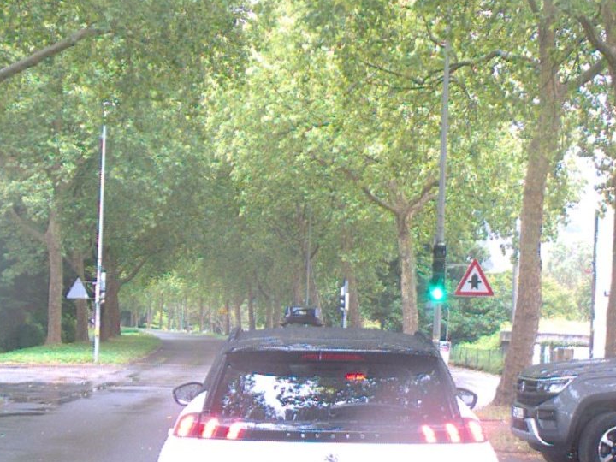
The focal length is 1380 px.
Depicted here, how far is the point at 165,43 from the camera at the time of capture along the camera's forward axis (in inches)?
1259

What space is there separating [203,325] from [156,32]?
24.1 m

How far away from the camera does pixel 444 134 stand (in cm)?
3472

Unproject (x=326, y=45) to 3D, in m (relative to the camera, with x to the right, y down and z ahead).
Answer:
(0.41, -3.83, 30.37)

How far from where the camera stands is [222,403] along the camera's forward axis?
6.38 m

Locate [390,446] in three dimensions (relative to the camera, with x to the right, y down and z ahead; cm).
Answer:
(38, 94, 625)

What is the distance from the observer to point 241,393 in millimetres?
6415

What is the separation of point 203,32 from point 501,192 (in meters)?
18.3

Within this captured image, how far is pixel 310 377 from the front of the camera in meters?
6.35

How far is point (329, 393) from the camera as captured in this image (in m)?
6.35

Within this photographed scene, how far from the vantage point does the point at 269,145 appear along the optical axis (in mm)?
49049

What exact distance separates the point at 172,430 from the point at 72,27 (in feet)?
99.6

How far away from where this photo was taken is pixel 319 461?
20.5ft

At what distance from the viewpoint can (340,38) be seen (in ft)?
109

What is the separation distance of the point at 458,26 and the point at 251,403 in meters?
17.5

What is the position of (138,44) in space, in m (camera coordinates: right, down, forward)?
(-3.65, -3.82, 30.34)
